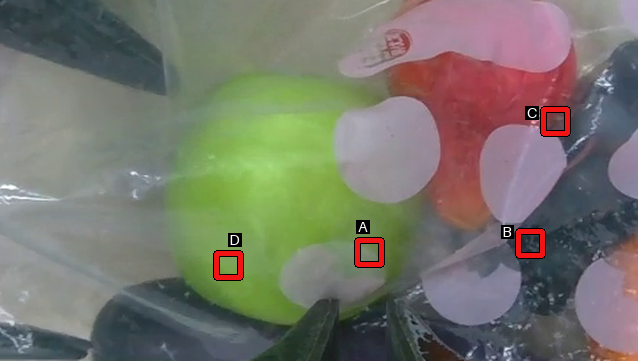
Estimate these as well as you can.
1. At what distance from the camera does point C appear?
14.1 cm
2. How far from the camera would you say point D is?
15.5 cm
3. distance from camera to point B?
14.6 cm
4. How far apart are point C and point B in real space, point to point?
3.2 cm
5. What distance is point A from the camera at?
15.0 cm
